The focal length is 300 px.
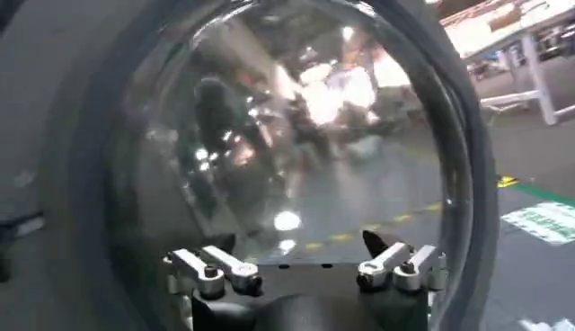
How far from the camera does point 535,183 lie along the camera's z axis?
144.4 cm

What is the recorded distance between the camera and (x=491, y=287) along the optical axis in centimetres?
87.5

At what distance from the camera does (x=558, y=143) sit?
6.174 ft

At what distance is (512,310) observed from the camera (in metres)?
0.767

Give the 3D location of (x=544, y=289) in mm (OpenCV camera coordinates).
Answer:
(692, 324, 798)

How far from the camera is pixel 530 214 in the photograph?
46.59 inches

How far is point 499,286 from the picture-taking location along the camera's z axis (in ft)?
2.842

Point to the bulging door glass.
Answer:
(296, 135)

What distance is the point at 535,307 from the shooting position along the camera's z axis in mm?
753

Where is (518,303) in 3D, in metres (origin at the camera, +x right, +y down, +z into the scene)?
(0.613, 0.356, 0.782)

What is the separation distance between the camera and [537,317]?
0.722m

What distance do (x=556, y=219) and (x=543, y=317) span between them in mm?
552
